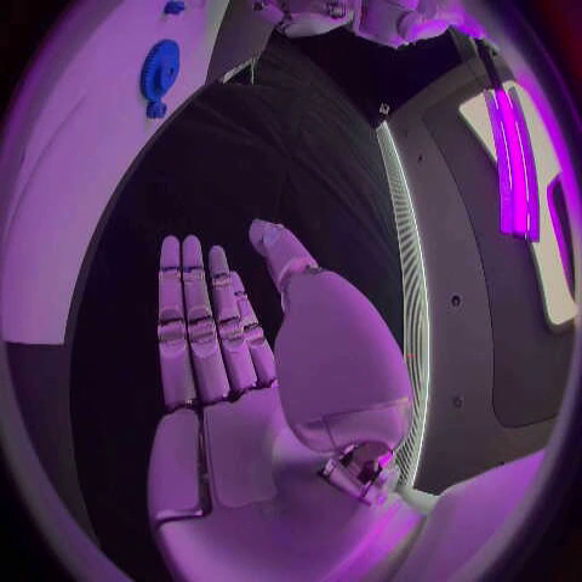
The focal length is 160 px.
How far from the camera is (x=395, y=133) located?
1.823 m

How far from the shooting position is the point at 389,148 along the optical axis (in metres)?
1.892

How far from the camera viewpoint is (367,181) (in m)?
1.344

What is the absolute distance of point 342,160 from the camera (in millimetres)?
1119

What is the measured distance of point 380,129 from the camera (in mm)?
2047

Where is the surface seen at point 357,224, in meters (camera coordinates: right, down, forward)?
(0.489, -0.370, 1.069)

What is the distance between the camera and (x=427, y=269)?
138.8cm

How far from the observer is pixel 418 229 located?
4.978ft

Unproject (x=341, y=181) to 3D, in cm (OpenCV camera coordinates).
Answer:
(38.5, -62.6, 104.8)

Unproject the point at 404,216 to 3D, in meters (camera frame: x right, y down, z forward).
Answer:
(1.398, -0.711, 1.611)

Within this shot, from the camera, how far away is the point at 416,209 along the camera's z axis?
155.2 centimetres

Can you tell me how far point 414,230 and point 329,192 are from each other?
54.50 inches

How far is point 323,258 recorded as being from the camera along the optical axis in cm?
80.7
